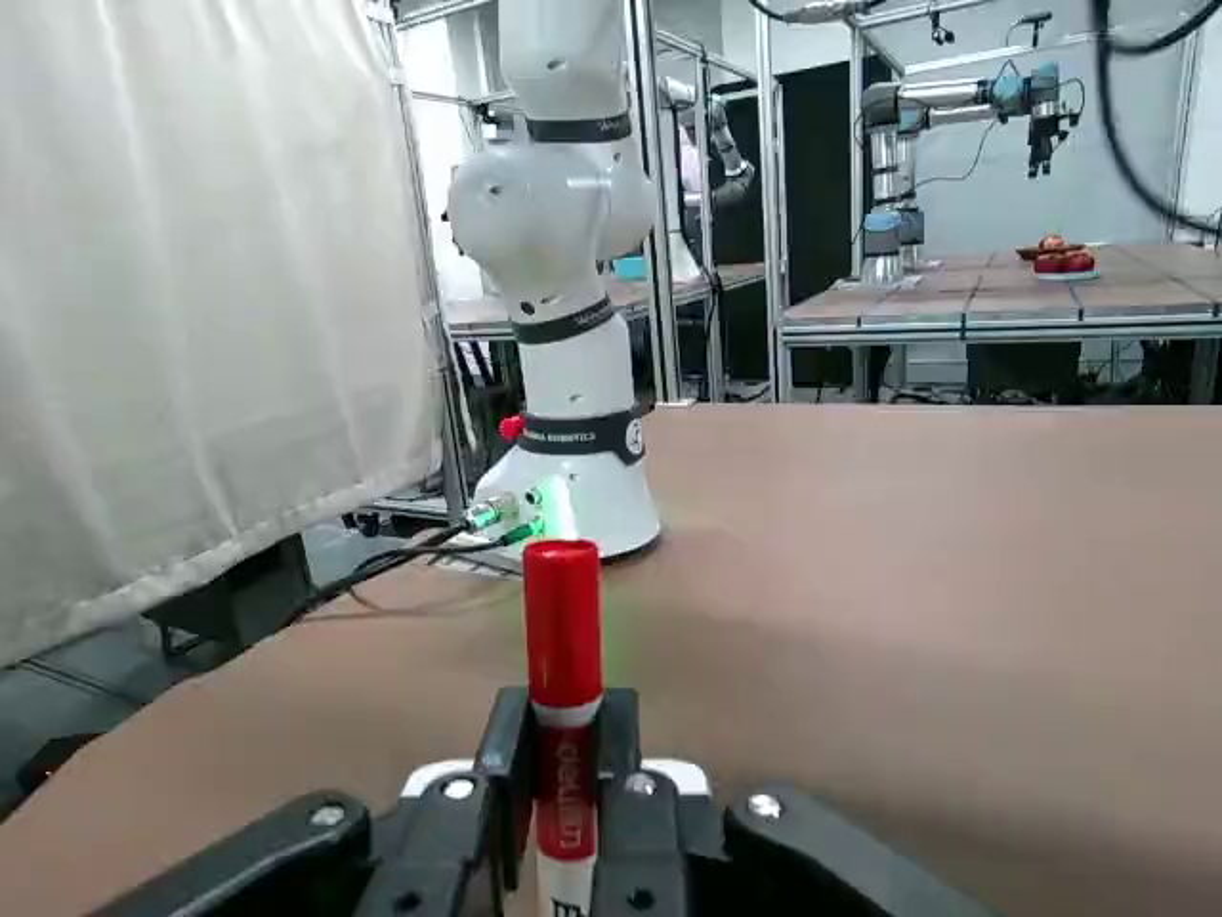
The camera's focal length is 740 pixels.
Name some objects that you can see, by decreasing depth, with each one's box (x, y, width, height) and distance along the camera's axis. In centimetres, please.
1. red fruit: [1035, 254, 29, 21]; 223.2 cm
2. red fruit: [1062, 250, 34, 23]; 216.1 cm
3. white fabric curtain: [0, 0, 439, 665]; 126.5 cm

